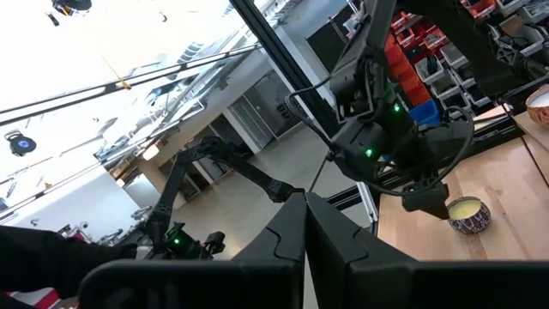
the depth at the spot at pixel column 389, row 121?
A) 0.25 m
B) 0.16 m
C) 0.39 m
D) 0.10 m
C) 0.39 m

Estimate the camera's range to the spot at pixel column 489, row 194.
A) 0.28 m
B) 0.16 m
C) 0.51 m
C) 0.51 m

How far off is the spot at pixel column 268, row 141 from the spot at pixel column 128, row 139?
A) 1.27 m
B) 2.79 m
B) 2.79 m

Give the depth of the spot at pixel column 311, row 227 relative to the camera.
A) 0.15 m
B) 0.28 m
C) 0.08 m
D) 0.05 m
C) 0.08 m

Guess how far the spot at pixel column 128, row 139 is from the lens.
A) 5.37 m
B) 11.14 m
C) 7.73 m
A) 5.37 m

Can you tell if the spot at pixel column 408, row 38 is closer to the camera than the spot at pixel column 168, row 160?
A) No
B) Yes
B) Yes

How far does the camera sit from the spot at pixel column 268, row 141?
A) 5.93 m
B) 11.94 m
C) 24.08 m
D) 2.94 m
A) 5.93 m

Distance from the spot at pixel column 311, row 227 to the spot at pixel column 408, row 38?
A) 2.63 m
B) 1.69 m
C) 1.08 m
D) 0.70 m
A) 2.63 m

